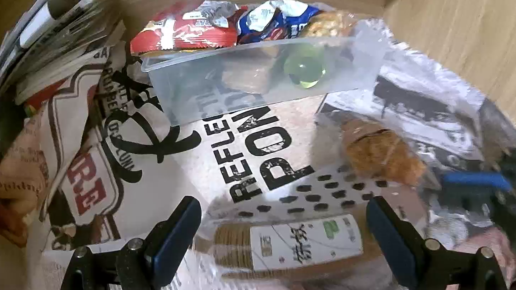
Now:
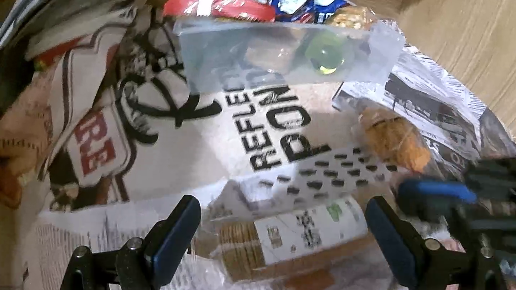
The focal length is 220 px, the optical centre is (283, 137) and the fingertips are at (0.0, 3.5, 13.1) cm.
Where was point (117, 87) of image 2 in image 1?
[102, 126]
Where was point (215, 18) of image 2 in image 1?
[179, 50]
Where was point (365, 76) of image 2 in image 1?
[351, 83]
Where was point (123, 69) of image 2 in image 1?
[106, 106]
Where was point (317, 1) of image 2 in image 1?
[287, 13]
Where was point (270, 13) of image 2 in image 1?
[232, 37]
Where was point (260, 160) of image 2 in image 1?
[240, 190]
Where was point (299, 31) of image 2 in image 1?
[271, 48]
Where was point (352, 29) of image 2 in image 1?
[328, 37]
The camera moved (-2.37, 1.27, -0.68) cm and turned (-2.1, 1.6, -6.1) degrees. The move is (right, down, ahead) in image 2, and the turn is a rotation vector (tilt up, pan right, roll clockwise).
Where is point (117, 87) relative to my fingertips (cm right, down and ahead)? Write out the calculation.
Match in image 1: (102, 126)
Lens distortion: too large to triangulate
Estimated depth ≈ 17.9 cm
Right of the camera ≈ -17.5 cm
Down from the camera ≈ -5.3 cm
From the fingertips = (right, down, depth) − fingertips = (-17.5, -5.3, 17.9) − (0.0, 3.5, 13.1) = (-17.5, -8.8, 4.8) cm
Between the fingers? no
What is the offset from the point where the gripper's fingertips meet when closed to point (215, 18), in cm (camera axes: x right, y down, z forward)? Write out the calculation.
Match in image 1: (179, 50)
Lens distortion: too large to triangulate
Estimated depth ≈ 15.2 cm
Right of the camera ≈ -5.4 cm
Down from the camera ≈ -9.6 cm
From the fingertips = (right, down, depth) − fingertips = (-5.4, -9.6, 15.2) − (0.0, 3.5, 13.1) = (-5.4, -13.1, 2.1) cm
Between the fingers? no
